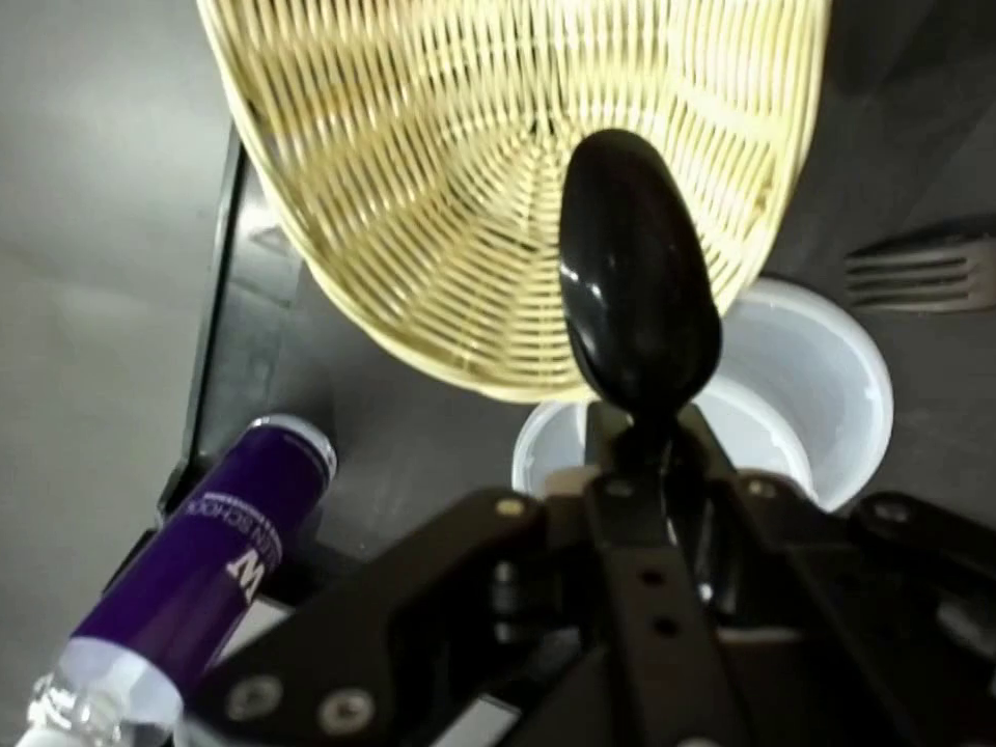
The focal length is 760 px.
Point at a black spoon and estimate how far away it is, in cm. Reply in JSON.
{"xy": [636, 275], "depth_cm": 14.7}
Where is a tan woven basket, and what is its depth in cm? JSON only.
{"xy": [470, 206], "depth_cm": 27.8}
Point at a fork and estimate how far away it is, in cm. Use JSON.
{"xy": [984, 273], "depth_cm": 25.0}
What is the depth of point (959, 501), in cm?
30.0
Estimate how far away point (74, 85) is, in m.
1.212
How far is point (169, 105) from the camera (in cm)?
119.6
